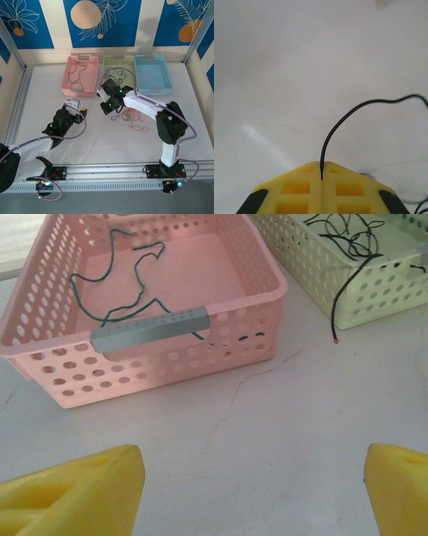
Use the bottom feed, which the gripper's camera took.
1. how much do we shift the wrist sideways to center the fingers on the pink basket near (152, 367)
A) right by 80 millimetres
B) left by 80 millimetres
B)
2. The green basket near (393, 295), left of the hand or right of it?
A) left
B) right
B)
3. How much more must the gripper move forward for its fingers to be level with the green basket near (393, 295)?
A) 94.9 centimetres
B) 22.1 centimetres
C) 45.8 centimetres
B)
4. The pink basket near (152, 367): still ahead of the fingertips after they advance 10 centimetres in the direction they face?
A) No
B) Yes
B)
